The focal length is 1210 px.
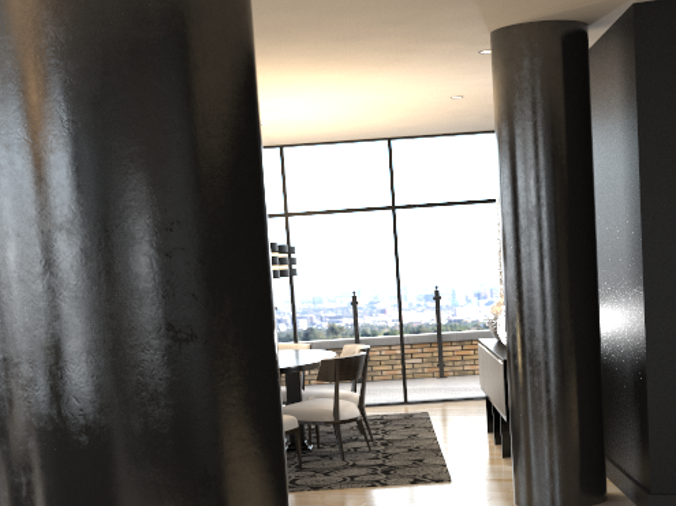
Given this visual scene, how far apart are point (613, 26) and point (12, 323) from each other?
4635 mm

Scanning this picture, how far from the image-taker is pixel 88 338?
3330 millimetres

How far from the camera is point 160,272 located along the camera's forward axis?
11.1 feet

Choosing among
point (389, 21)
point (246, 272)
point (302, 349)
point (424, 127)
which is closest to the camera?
point (246, 272)

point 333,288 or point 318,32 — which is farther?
point 333,288

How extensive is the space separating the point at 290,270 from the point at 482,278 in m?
2.71

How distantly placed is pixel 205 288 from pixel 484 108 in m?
7.44

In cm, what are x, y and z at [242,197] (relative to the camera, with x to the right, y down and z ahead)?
(-28, -16, 357)

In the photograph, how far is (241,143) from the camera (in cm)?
358

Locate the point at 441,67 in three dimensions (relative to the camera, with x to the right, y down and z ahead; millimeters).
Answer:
(692, -1215, 8226)

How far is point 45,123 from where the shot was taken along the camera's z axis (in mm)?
3332

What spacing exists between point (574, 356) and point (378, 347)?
581 centimetres

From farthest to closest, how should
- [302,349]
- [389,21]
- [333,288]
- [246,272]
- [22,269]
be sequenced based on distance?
[333,288], [302,349], [389,21], [246,272], [22,269]

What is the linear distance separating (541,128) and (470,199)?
5.68m

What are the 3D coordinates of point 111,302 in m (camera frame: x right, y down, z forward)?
(-0.62, 0.14, 3.34)

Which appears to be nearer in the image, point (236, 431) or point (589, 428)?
point (236, 431)

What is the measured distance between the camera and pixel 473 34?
7114 mm

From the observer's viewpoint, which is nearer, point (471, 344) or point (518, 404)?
point (518, 404)

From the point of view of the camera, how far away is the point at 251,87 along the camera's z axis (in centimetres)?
366

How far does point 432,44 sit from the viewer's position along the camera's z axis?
7340 mm

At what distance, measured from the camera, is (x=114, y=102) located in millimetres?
3362

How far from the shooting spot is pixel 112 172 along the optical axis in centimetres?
335

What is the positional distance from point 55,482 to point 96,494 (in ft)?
0.39
